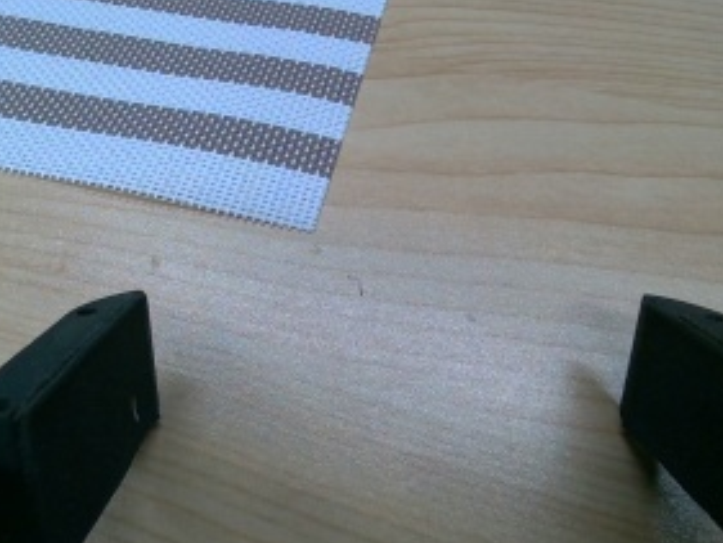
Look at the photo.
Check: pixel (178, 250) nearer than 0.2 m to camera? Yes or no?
Yes
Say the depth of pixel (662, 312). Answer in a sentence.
From the look of it, pixel (662, 312) is 0.080 m from the camera.
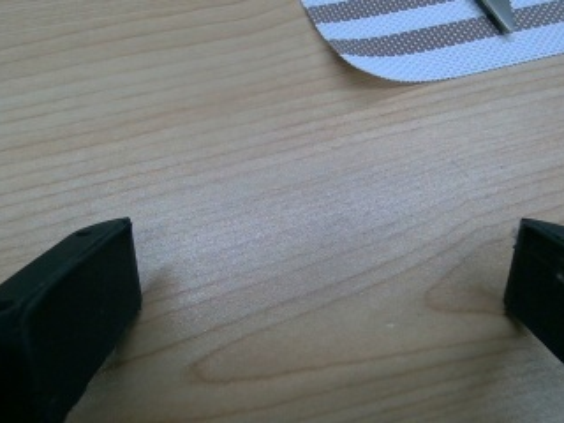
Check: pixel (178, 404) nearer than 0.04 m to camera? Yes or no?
No
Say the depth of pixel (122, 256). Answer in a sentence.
From the look of it, pixel (122, 256) is 0.080 m from the camera.
